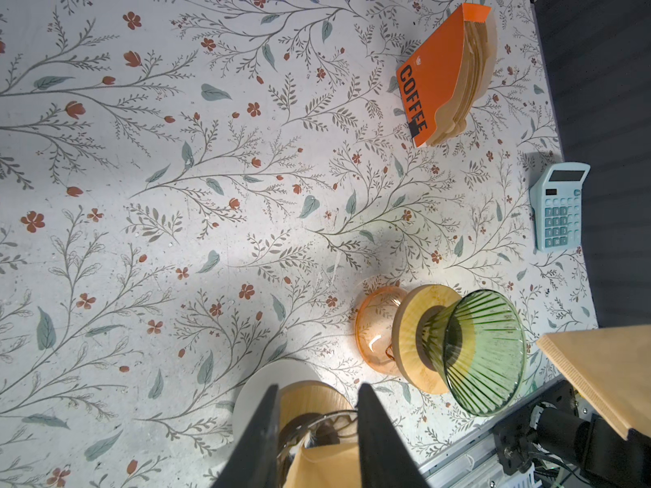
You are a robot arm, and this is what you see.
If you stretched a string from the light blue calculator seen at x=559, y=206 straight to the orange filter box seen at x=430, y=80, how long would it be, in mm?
about 347 mm

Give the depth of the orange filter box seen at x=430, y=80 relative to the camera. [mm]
about 365 mm

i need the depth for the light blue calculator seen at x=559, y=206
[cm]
about 50.8 cm

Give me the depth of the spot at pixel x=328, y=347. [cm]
about 33.9 cm

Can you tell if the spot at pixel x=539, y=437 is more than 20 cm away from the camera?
yes

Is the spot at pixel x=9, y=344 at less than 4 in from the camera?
no

